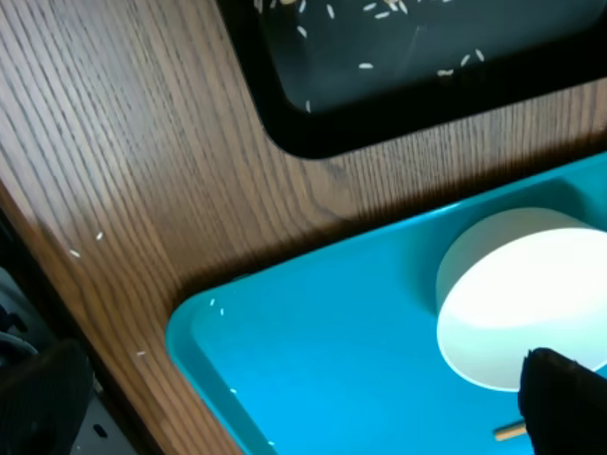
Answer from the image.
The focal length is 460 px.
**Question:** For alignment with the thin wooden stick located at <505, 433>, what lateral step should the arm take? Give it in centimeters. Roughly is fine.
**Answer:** Should be 17 cm right.

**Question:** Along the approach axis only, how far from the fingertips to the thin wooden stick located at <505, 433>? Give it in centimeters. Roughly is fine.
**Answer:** 18 cm forward.

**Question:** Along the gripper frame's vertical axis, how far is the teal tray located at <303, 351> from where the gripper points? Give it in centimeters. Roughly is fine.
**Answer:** You'd move 17 cm down.

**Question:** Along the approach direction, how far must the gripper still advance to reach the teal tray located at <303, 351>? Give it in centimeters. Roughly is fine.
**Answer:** That'd be 18 cm.

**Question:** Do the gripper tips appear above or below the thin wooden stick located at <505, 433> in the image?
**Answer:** The gripper tips appear above the thin wooden stick located at <505, 433> in the image.

